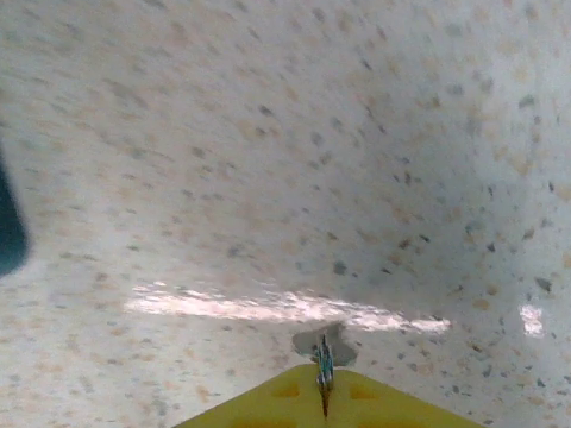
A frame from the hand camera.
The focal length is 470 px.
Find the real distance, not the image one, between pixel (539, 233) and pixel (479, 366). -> 4 cm
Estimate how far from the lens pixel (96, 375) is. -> 15 cm
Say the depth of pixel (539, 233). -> 10 cm
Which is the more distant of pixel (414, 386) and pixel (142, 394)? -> Pixel (142, 394)
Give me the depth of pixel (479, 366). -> 12 cm
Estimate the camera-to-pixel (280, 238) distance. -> 12 cm
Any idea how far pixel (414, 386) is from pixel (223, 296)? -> 6 cm
